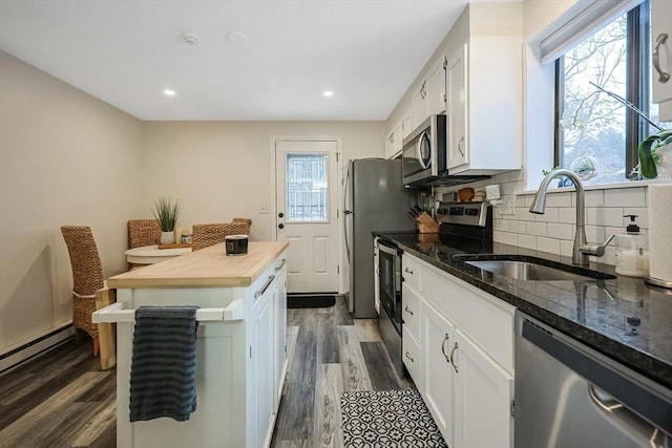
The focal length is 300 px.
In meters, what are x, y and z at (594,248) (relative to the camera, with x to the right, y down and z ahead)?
(1.03, 0.10, 1.21)

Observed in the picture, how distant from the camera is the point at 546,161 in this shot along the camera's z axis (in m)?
1.73

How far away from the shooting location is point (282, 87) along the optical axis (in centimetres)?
299

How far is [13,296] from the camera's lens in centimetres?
230

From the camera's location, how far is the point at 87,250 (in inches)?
91.6

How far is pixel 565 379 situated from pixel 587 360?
0.10 meters

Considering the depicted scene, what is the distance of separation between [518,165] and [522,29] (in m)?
0.79

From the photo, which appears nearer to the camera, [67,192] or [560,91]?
[560,91]

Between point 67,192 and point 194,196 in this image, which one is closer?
point 67,192

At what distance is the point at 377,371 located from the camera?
7.04ft

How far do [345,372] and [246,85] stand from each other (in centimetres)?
267

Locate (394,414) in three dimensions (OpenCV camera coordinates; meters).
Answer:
(0.32, 1.05, 1.68)

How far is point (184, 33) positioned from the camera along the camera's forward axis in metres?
2.07

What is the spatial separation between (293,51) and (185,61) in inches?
35.5

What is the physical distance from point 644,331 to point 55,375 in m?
3.11

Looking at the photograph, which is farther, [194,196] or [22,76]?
[194,196]

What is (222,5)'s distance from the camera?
1806mm

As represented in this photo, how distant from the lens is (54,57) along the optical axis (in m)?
2.36

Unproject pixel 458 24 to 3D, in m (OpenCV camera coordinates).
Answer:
(0.79, -1.28, 1.96)

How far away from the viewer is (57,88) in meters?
2.71

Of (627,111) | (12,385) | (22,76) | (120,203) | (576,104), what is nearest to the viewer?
(627,111)

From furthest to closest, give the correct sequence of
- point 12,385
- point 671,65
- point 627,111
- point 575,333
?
point 12,385, point 627,111, point 671,65, point 575,333

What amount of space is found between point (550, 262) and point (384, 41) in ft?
6.00
